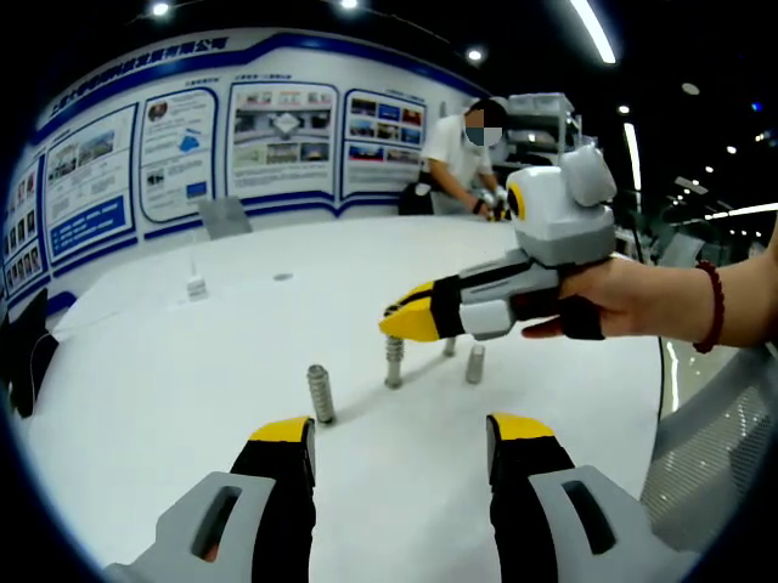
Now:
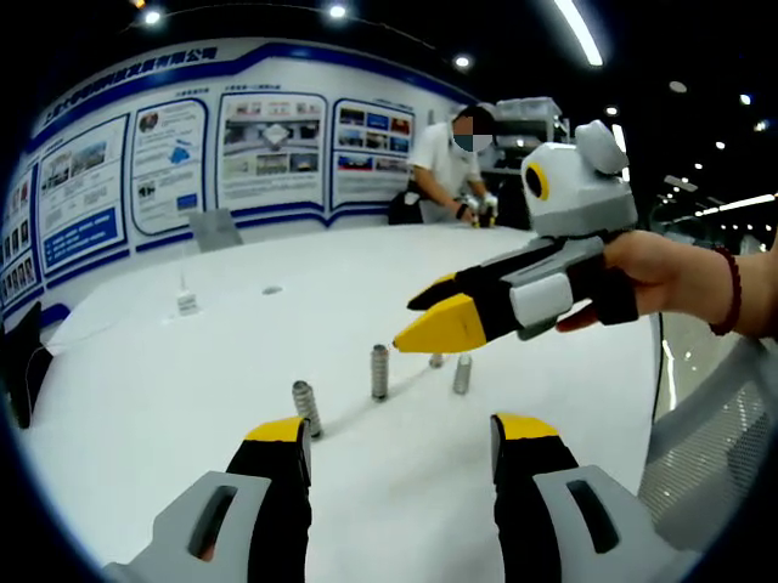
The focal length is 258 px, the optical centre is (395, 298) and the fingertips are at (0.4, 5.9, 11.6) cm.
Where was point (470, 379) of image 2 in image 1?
[483, 369]
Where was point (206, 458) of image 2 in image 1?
[213, 448]
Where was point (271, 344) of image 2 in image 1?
[282, 330]
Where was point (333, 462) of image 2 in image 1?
[344, 450]
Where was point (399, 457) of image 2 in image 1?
[411, 445]
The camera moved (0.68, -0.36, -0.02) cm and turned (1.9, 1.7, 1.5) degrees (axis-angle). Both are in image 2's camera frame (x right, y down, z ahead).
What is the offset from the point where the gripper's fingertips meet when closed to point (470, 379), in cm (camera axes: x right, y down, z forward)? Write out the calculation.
In image 1: (483, 369)
Lens distortion: small
Without the rotation = (483, 369) rotated by (-1.9, -1.7, -1.5) degrees = (477, 375)
Shift in x = 477 − 470 = 7 px, too small to triangulate
Estimated depth ≈ 26.0 cm
Right of the camera ≈ 8.0 cm
Down from the camera ≈ 8.8 cm
From the fingertips = (right, down, depth) − fingertips = (8.0, 8.8, 26.0) − (0.4, 5.9, 11.6) = (7.6, 2.9, 14.4) cm
Between the fingers? no
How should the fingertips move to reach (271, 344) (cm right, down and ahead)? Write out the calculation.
In image 1: (282, 330)
Lens distortion: small
Without the rotation = (282, 330) rotated by (-1.9, -1.7, -1.5) degrees = (273, 342)
Shift in x = 273 − 271 = 2 px, too small to triangulate
Estimated depth ≈ 30.3 cm
Right of the camera ≈ -16.0 cm
Down from the camera ≈ 6.0 cm
From the fingertips = (right, down, depth) − fingertips = (-16.0, 6.0, 30.3) − (0.4, 5.9, 11.6) = (-16.4, 0.1, 18.7) cm
Between the fingers? no
